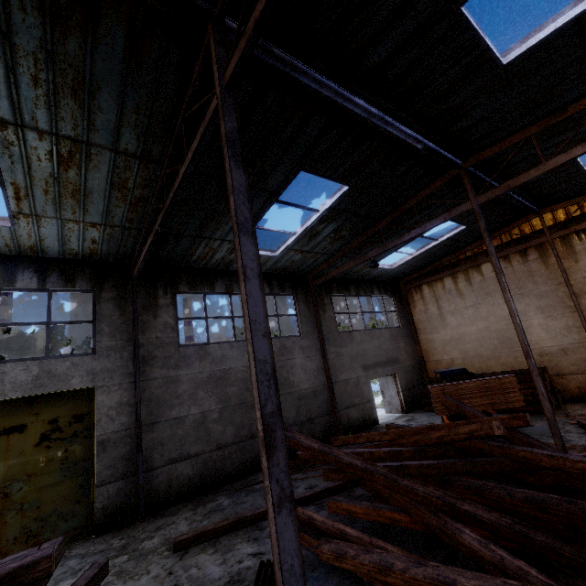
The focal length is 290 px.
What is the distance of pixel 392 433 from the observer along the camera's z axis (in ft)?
25.8

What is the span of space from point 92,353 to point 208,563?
646 centimetres

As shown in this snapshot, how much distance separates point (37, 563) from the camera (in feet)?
10.4

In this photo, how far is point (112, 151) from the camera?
20.2ft

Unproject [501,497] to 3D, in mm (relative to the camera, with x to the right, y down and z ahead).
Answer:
(3349, 3290, 4711)

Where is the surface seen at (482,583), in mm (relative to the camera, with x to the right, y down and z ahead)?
(2192, 3354, 3381)

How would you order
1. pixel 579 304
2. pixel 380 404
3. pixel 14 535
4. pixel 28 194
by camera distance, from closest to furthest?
pixel 28 194 → pixel 14 535 → pixel 579 304 → pixel 380 404

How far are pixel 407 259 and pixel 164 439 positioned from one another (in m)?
14.1

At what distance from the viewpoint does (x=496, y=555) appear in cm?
376

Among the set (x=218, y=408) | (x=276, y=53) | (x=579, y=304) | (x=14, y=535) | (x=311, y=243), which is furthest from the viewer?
(x=579, y=304)

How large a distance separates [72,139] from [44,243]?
4113mm

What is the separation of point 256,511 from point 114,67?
959cm

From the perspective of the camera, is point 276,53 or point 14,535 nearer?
point 276,53

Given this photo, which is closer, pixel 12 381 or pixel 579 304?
pixel 12 381

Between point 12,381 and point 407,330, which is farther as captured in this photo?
point 407,330

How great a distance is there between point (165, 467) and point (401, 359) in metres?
13.5

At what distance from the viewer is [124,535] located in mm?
7637

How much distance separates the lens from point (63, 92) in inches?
195

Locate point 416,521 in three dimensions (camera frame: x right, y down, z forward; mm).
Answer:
(2194, 4069, 5219)

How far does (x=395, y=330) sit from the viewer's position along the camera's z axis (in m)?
18.0

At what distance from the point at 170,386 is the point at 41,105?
8.00 metres

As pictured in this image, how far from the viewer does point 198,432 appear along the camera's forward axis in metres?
9.94

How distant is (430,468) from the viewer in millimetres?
5656
